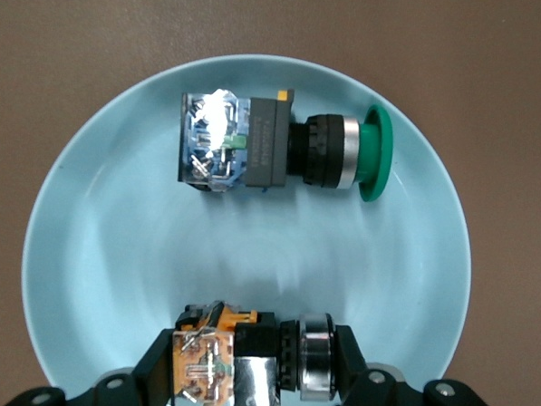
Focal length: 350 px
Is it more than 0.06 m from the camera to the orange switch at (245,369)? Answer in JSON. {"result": true}
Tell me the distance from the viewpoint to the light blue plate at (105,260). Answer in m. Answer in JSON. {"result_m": 0.157}
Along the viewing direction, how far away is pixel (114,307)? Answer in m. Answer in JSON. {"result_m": 0.159}
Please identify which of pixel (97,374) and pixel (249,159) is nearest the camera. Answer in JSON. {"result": "pixel (249,159)"}
